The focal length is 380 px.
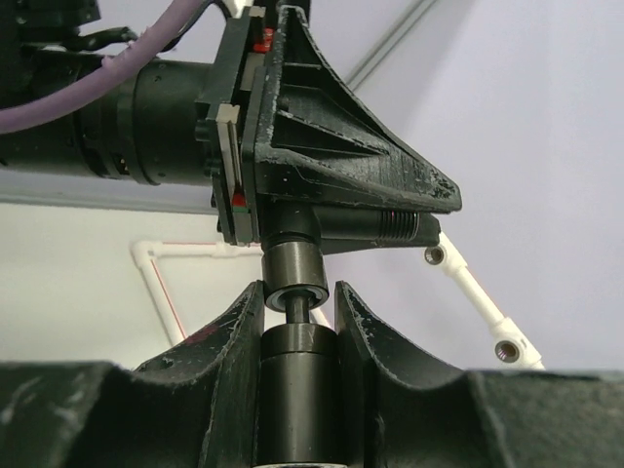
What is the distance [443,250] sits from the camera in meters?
0.518

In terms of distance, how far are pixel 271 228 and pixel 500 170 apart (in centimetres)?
68.1

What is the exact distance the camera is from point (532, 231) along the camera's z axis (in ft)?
2.229

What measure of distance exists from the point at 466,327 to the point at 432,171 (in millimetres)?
680

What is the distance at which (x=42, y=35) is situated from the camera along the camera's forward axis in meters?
0.144

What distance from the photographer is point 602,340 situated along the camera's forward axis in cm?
62.7

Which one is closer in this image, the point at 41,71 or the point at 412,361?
the point at 412,361

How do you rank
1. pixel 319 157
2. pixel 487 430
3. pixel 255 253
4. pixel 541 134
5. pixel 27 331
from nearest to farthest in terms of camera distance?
pixel 487 430 < pixel 319 157 < pixel 27 331 < pixel 541 134 < pixel 255 253

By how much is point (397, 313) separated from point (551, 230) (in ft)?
1.107

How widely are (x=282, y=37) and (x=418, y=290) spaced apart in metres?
0.711

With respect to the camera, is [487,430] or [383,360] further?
[383,360]

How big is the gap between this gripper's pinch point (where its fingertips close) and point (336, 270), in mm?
764

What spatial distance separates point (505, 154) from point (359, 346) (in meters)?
0.727

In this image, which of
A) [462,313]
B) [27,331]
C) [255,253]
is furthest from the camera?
[255,253]

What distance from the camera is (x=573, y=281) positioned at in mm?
646

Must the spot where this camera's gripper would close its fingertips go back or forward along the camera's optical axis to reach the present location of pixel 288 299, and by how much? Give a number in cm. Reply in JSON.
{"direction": "back", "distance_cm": 3.0}

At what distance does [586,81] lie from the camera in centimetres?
63.1

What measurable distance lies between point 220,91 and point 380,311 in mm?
769

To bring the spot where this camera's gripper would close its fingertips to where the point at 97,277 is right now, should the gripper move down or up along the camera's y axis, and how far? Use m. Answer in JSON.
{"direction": "down", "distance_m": 0.042}

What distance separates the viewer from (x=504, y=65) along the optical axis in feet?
2.291

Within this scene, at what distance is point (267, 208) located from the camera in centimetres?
15.2

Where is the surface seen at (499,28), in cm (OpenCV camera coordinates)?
(34.9, -38.7, 70.1)

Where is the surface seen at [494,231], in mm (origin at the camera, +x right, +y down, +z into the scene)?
(343, -11, 714)

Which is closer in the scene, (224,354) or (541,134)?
(224,354)

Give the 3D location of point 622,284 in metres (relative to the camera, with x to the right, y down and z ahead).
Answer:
(0.503, 0.076, 0.611)

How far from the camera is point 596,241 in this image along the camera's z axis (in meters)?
0.629

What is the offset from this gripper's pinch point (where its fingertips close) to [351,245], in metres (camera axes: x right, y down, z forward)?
(0.022, -0.017, 0.025)
